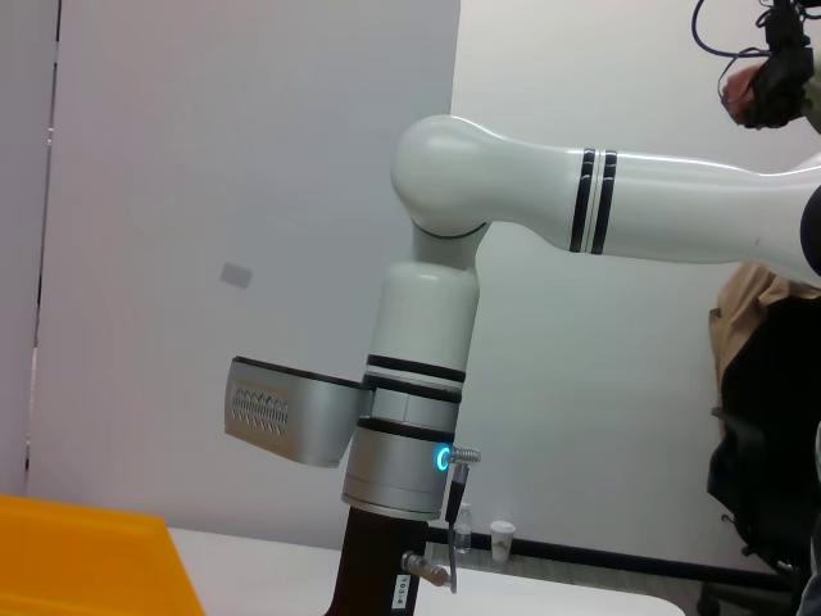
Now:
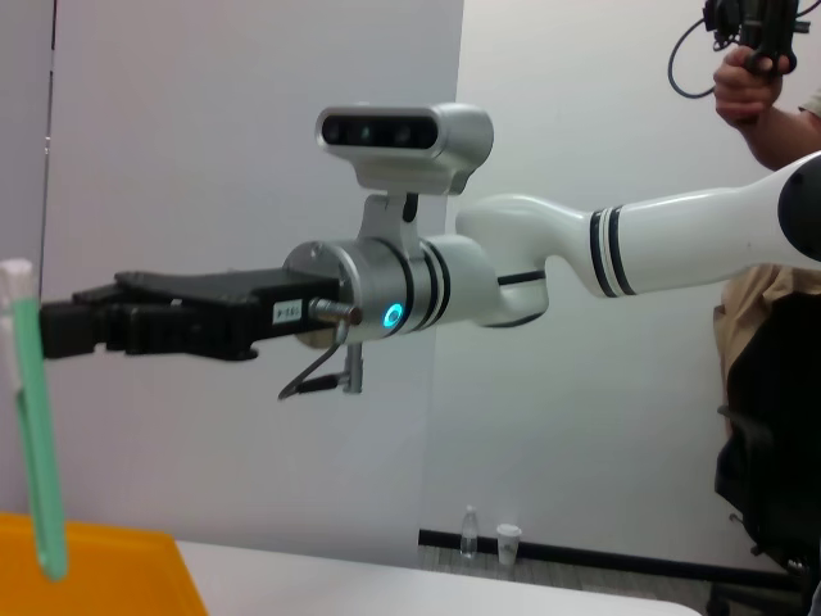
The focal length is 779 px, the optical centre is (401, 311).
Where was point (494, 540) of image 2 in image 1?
[488, 537]
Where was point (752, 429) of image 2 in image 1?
[744, 430]
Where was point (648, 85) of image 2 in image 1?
[649, 87]
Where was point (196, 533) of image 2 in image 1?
[190, 521]
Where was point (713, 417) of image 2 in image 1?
[707, 419]
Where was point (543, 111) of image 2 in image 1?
[543, 111]
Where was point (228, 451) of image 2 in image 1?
[223, 441]
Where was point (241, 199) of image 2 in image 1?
[239, 195]
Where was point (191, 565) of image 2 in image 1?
[184, 551]
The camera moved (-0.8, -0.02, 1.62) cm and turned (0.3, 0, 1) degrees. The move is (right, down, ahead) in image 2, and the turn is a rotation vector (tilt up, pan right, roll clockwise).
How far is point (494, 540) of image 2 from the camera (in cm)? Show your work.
Match in image 1: (488, 537)
Lens distortion: small
Corrected for the turn = (488, 537) rotated by (-0.3, 0, -1) degrees = (492, 540)
Shift in x = 492 - 494 = -2 px, too small to triangulate
Depth by eye ≈ 269.5 cm
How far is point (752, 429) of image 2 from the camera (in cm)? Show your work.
Match in image 1: (744, 430)
Lens distortion: small
Corrected for the turn = (744, 430) rotated by (-0.3, 0, -1) degrees = (746, 428)
Shift in x = 746 - 752 = -6 px, too small to triangulate
Depth by eye ≈ 214.0 cm
